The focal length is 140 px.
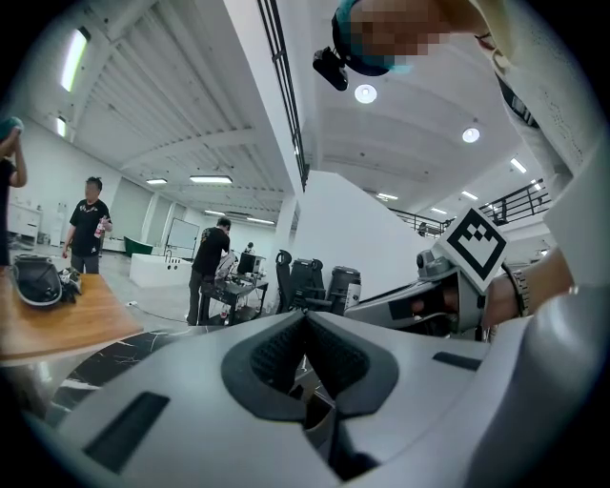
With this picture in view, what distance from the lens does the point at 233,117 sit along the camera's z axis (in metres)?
1.400
